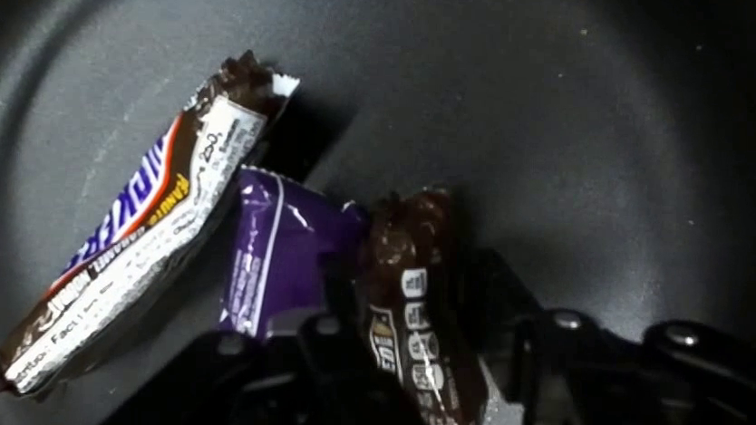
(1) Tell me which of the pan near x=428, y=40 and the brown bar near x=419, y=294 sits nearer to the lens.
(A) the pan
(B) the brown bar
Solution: (B) the brown bar
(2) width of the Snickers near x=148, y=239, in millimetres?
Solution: 28 millimeters
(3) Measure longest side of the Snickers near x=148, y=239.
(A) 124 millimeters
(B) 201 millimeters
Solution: (A) 124 millimeters
